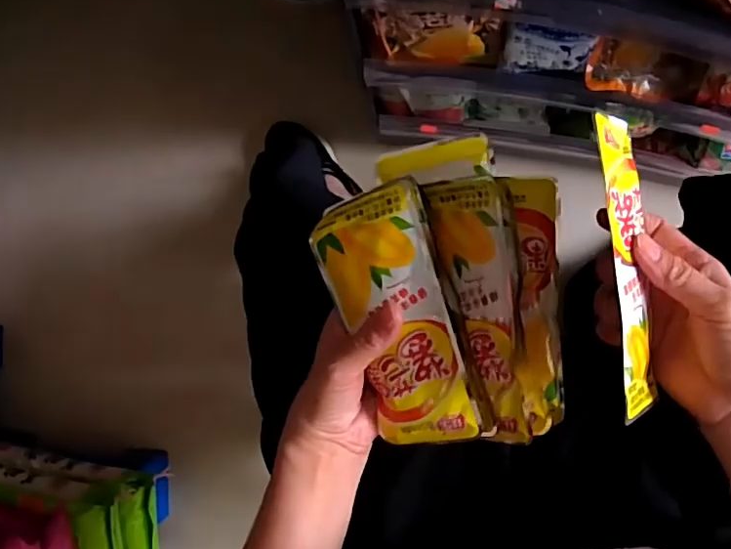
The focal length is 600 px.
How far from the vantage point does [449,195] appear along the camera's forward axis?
1.116 feet

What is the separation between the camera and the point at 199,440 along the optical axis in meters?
0.999

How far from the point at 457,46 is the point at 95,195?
28.63 inches

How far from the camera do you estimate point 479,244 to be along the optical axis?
1.069 feet

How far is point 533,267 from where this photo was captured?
1.146ft

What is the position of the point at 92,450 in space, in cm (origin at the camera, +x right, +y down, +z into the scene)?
(-51.1, 28.9, 99.1)

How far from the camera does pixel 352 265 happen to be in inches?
13.95

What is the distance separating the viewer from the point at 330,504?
36.6 cm

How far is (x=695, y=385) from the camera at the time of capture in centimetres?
29.3

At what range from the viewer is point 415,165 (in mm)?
368

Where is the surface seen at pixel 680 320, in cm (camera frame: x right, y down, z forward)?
(17.9, 2.0, 31.1)

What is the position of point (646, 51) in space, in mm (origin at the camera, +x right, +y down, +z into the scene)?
(286, -259, 575)

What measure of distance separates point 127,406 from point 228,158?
0.466 meters

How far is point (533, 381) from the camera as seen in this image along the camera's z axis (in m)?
0.344
